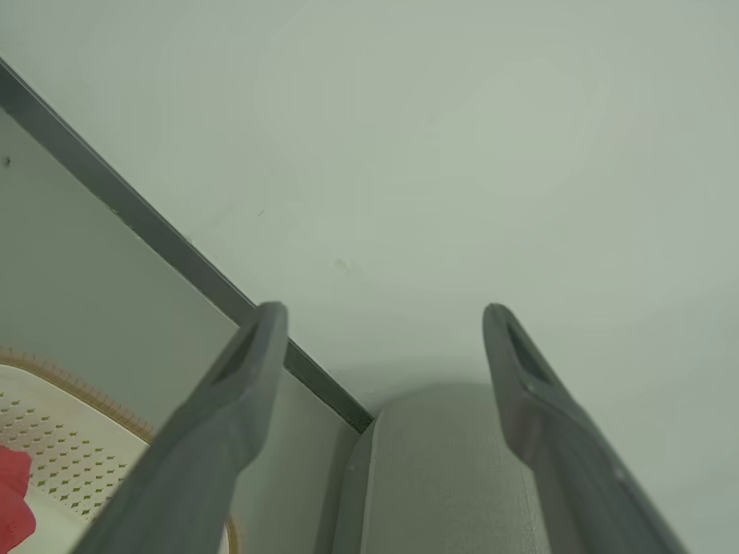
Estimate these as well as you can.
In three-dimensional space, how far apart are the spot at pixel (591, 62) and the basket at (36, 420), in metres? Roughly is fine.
0.61 m
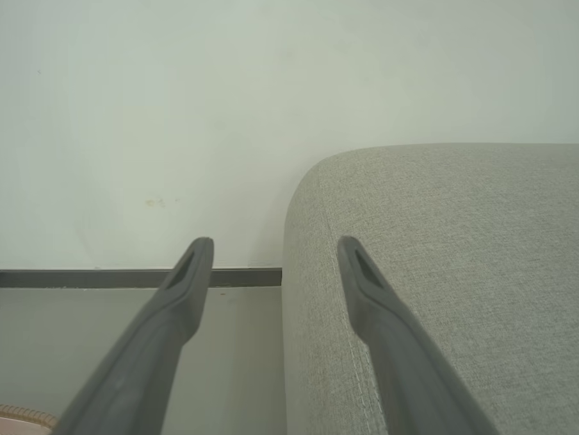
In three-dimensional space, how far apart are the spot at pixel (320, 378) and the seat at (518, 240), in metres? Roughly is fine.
0.17 m
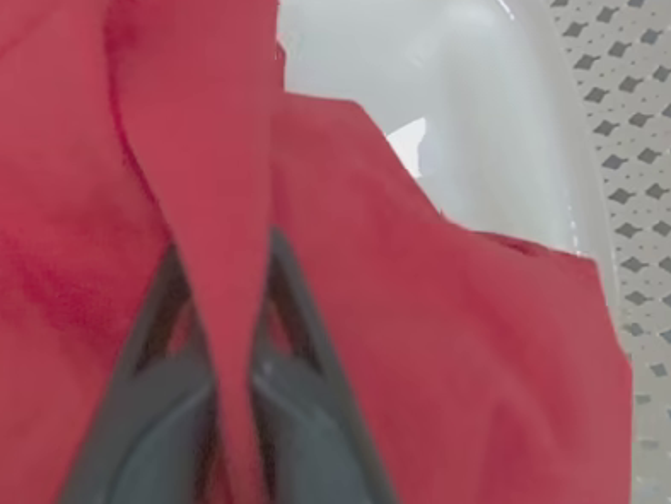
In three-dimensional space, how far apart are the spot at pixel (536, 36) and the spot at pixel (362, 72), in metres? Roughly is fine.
0.06 m
